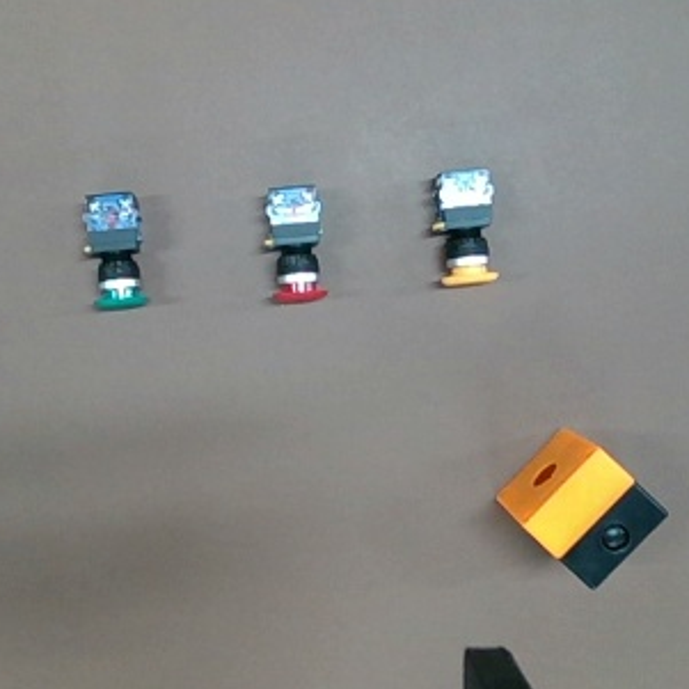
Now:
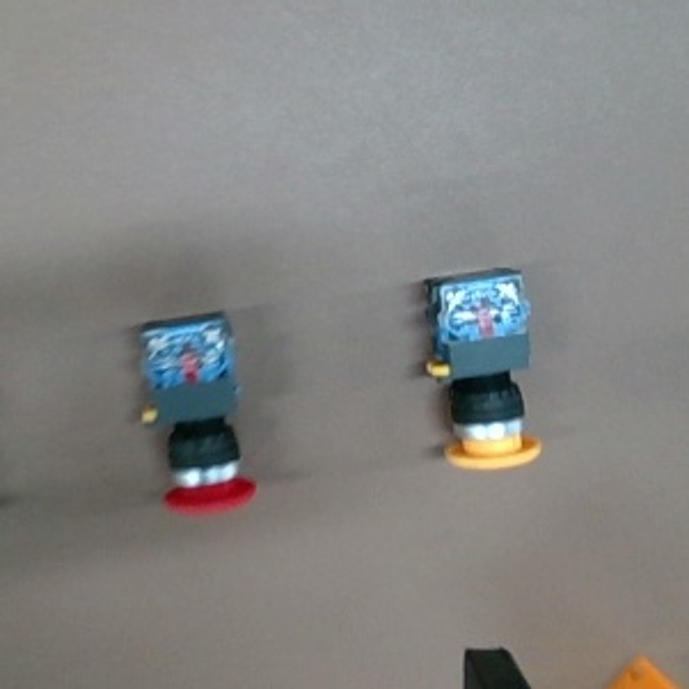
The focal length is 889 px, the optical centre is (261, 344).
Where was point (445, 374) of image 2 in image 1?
[442, 227]
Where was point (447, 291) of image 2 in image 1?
[445, 178]
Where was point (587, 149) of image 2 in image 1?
[532, 105]
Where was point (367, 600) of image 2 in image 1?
[391, 377]
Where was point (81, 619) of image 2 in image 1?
[214, 377]
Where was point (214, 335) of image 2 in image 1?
[309, 196]
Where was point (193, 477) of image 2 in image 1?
[292, 278]
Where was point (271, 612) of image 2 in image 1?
[331, 380]
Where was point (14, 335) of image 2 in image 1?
[190, 197]
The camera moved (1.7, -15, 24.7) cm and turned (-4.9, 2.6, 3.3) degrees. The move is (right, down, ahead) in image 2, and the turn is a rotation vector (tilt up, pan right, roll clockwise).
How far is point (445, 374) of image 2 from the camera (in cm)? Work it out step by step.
Match in image 1: (442, 227)
Lens distortion: small
Corrected for the turn = (442, 227) rotated by (4.9, -2.6, -3.3) degrees = (394, 141)
Disparity in y = 141 − 374 = -233 px
Pixels from centre = 141 − 344 = -203 px
Depth = (focal length × move down − pixels from centre × move ahead) ÷ disparity = (889 × (-15) − (-203) × 24.7) ÷ (-233) = (-13335 − (-5014.1)) ÷ (-233) = -8320.9 ÷ (-233) = 35.7 cm
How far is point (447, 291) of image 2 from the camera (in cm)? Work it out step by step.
Match in image 1: (445, 178)
Lens distortion: small
Corrected for the turn = (445, 178) rotated by (4.9, -2.6, -3.3) degrees = (394, 90)
Disparity in y = 90 − 291 = -201 px
Pixels from centre = 90 − 344 = -254 px
Depth = (focal length × move down − pixels from centre × move ahead) ÷ disparity = (889 × (-15) − (-254) × 24.7) ÷ (-201) = (-13335 − (-6273.8)) ÷ (-201) = -7061.2 ÷ (-201) = 35.1 cm
